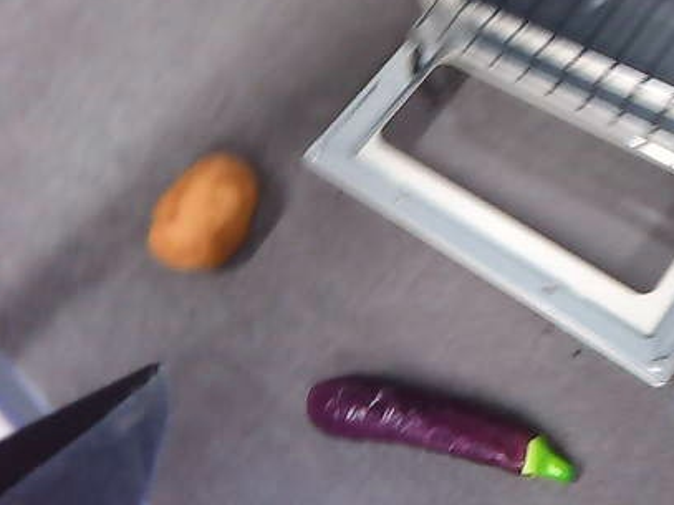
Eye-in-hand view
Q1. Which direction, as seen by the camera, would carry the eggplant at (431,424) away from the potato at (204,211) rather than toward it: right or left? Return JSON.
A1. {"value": "right"}

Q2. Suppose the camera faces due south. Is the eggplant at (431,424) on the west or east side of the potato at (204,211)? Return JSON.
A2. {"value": "west"}

